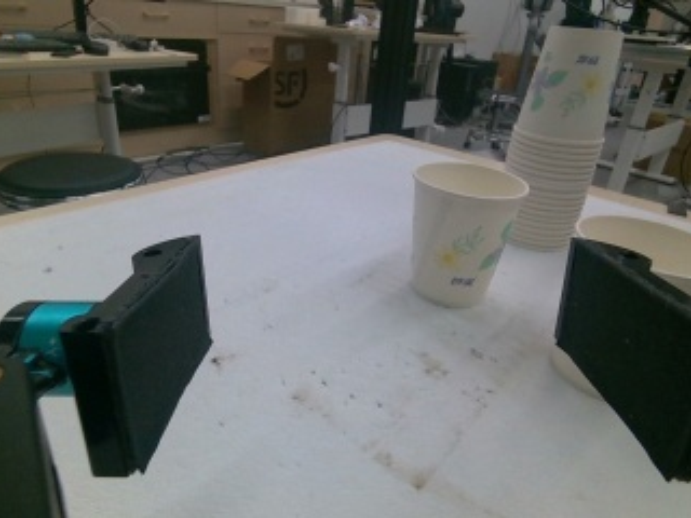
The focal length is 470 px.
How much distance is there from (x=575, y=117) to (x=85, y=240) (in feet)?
1.256

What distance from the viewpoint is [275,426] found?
20.9 cm

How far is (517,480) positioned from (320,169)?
429 millimetres

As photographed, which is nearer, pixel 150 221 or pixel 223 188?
pixel 150 221

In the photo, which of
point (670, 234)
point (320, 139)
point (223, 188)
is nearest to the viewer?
point (670, 234)

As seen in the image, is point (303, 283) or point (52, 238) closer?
point (303, 283)

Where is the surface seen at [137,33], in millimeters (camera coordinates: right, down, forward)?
(-1005, -1088, 2220)

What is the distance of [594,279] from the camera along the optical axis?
0.094 meters

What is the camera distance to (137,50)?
1.471 meters

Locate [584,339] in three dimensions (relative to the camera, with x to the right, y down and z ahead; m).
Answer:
(0.050, 0.017, 0.099)

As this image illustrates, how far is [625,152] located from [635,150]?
57mm

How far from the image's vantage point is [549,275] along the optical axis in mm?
365

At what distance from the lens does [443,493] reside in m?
0.186

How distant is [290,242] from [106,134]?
171.4cm

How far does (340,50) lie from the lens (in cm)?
221.7

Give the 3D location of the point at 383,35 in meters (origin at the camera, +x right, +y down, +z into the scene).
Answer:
(0.112, -0.667, 1.389)

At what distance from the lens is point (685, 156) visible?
2.694 meters

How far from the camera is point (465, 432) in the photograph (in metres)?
0.215

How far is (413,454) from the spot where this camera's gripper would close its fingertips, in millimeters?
120

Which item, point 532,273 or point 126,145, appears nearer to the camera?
point 532,273

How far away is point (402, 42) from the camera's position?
137.6 centimetres

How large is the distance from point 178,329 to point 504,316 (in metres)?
0.259

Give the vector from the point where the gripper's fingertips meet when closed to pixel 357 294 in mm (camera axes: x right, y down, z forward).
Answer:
(-1, 18, 203)

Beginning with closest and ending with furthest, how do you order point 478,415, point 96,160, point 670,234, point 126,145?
1. point 478,415
2. point 670,234
3. point 96,160
4. point 126,145

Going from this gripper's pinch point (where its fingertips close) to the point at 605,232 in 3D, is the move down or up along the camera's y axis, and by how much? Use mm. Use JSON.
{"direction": "up", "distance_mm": 21}

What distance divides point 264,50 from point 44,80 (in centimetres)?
131.0

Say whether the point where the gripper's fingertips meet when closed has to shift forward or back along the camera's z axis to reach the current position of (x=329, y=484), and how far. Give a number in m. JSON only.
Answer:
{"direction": "forward", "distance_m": 0.073}
